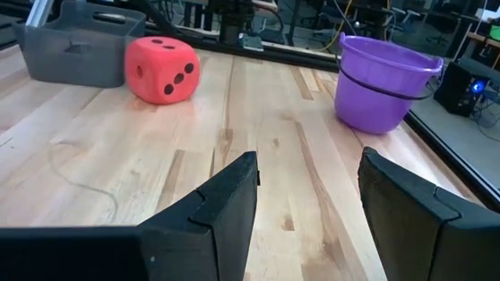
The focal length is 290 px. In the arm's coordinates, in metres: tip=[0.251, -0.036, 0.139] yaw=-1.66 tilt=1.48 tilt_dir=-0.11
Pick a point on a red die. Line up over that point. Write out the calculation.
Red die: at (162, 60)
Going straight down, the gripper lands: below the image
Offset right in the image ≈ -0.167 m
Offset up in the image ≈ 0.304 m
Image right, in the arm's axes = (cos(yaw), sin(yaw)) = (cos(-1.66), sin(-1.66)) = (-0.089, -0.996)
Image up, in the arm's axes = (-sin(yaw), cos(yaw)) = (0.996, -0.089)
Move = offset right · image right + offset up · image up = -0.167 · (-0.089, -0.996) + 0.304 · (0.996, -0.089) = (0.318, 0.139) m
New position = tip + move = (0.251, -0.036) + (0.318, 0.139) = (0.569, 0.103) m
Length of the move = √(0.318² + 0.139²) = 0.347 m
Lined up before the move (within 0.02 m)? 0.347 ≥ 0.02, so no
